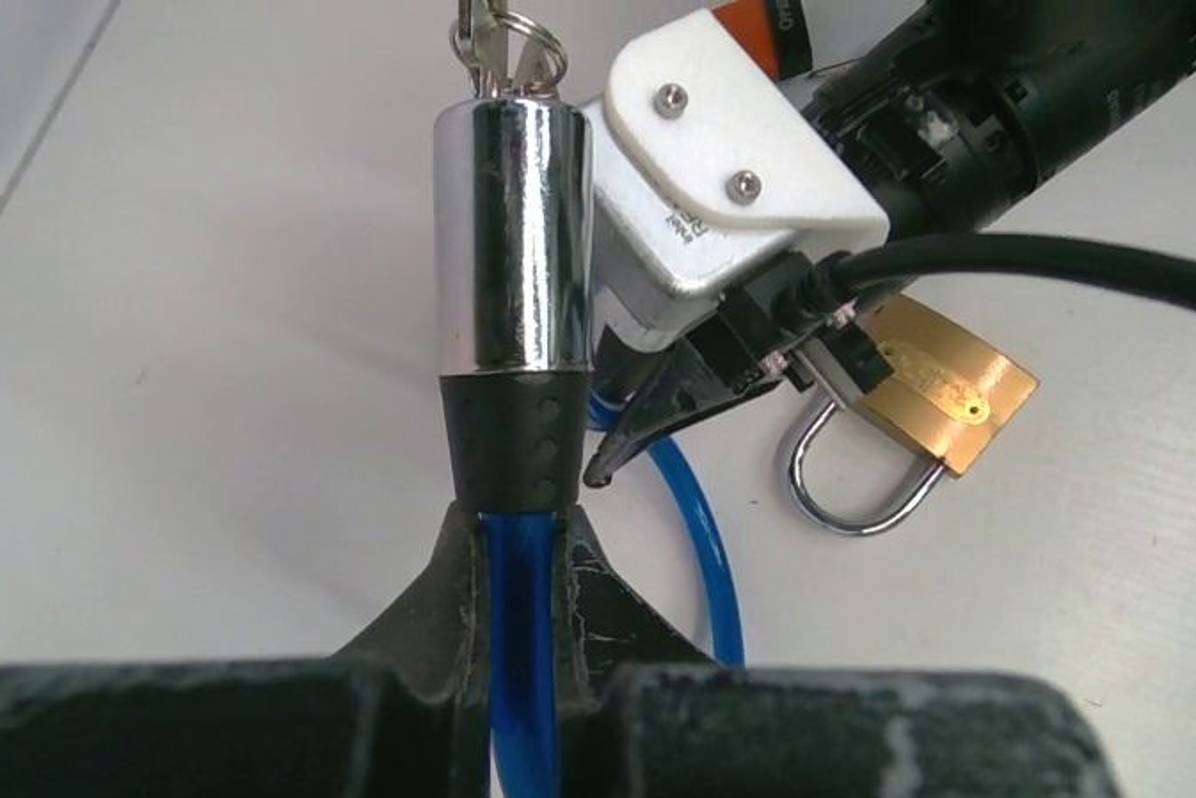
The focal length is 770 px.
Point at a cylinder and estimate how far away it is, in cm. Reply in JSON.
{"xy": [509, 141], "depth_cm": 10.7}
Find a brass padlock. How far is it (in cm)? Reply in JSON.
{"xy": [955, 391], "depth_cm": 30.6}
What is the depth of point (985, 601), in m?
0.301
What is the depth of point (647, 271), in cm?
13.0
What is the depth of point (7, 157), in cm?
52.0
